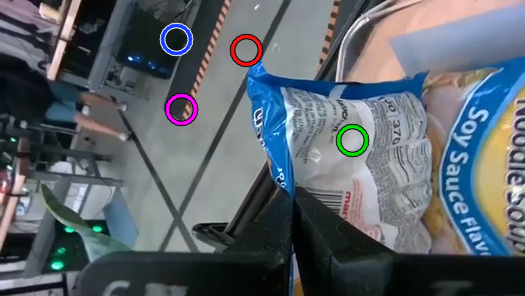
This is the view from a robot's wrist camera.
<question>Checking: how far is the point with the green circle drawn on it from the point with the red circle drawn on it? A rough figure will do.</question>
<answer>About 1.8m</answer>
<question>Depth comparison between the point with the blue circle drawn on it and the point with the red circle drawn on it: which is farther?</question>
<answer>The point with the blue circle drawn on it</answer>
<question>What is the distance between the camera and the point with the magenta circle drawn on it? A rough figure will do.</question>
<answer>About 2.2m</answer>
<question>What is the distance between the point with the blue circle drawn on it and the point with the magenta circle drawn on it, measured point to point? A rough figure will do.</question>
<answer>About 0.7m</answer>
